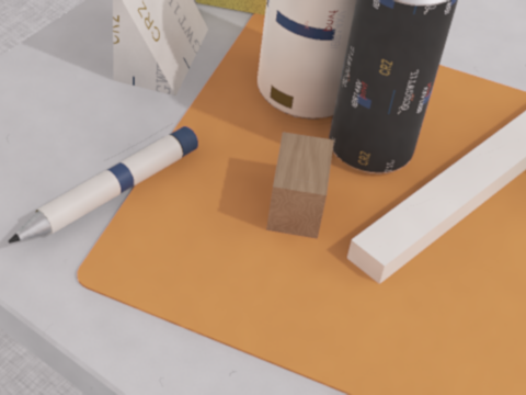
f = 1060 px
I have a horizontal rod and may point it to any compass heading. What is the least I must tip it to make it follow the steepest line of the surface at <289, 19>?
approx. 90°
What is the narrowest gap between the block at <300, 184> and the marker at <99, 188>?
approx. 2.0 inches
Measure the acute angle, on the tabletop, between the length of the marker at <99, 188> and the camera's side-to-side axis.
approx. 44°
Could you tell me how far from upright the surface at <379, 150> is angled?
approx. 0°
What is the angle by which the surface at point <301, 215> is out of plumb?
approx. 0°
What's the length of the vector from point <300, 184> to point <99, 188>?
approx. 4.5 inches
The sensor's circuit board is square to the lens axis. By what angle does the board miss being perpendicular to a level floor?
approx. 47°
